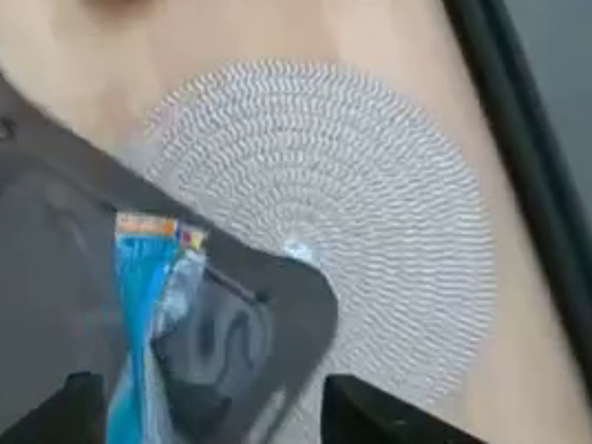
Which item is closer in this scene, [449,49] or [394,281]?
[394,281]

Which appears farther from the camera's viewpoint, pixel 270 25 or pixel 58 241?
pixel 270 25

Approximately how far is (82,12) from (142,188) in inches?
4.01

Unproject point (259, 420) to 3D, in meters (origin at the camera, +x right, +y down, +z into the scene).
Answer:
(-0.017, 0.093, 0.334)

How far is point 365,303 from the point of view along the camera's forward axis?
0.361 meters

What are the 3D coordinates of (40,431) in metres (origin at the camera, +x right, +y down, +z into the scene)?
(-0.029, 0.024, 0.076)

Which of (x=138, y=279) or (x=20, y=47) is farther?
(x=20, y=47)

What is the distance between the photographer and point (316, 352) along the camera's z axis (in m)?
0.346

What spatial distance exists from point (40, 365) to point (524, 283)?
0.797ft

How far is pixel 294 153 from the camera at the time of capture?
371 millimetres

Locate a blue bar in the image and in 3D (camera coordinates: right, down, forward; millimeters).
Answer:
(149, 356), at (-61, 56, 292)

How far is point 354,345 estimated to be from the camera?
354 mm

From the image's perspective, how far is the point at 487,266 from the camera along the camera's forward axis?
0.382m

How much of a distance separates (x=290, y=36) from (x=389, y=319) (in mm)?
155

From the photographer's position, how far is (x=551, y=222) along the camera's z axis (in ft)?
1.279

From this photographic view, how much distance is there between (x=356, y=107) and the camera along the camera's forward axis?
0.386 metres

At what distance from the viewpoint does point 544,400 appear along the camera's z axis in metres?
0.375

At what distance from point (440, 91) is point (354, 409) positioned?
0.329 m
